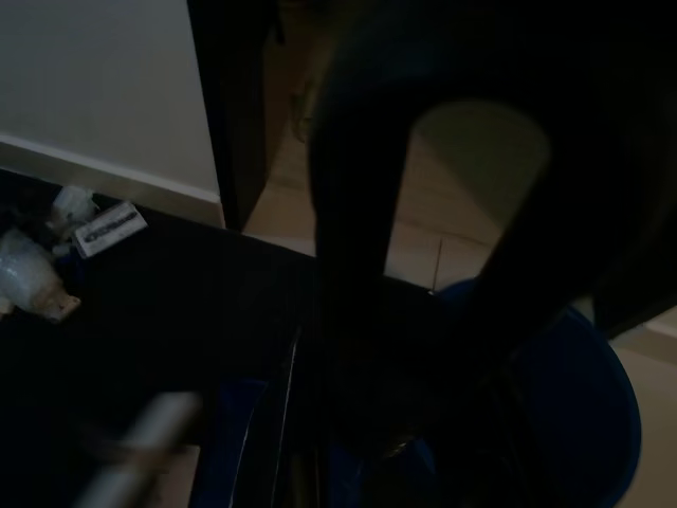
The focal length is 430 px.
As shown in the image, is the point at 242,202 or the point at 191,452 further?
the point at 242,202

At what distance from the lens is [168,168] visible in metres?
0.726

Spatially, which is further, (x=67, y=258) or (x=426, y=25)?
(x=67, y=258)

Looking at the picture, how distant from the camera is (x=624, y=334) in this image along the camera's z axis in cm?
76.6

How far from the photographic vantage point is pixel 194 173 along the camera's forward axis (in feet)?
2.357

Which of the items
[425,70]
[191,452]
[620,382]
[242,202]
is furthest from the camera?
[242,202]

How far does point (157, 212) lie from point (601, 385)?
76.2 cm

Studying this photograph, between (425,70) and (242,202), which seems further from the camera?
(242,202)

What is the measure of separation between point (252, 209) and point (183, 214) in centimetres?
12.8

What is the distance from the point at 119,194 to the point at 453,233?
2.158ft

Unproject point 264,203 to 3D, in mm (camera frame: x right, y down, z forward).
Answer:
(-144, -93, 864)

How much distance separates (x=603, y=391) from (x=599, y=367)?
2.5 centimetres

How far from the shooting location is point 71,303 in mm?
683

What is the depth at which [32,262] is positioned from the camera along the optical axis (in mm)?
670

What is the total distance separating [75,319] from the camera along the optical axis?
2.239ft

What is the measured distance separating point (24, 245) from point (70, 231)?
8.3cm

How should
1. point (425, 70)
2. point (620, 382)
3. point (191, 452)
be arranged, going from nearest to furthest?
point (425, 70), point (620, 382), point (191, 452)

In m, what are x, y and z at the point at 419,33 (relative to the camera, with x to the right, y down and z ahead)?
(0.007, -0.018, 0.035)

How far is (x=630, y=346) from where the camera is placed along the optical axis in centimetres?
78.5

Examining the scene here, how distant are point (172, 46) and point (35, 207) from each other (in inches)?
17.80

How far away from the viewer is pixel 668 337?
73.5 cm

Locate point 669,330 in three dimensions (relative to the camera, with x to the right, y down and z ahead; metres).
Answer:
(0.566, 0.137, 0.722)

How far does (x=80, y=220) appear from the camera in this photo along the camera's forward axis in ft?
2.553
